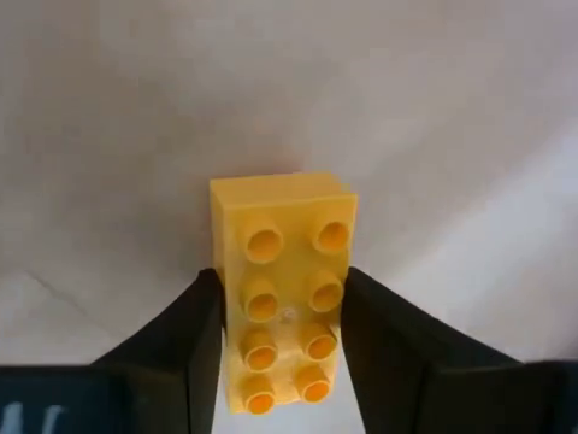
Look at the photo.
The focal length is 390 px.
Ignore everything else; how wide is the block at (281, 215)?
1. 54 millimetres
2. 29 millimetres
2
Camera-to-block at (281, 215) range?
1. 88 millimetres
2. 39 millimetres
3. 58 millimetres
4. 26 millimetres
1
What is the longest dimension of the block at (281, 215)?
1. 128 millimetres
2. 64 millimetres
2
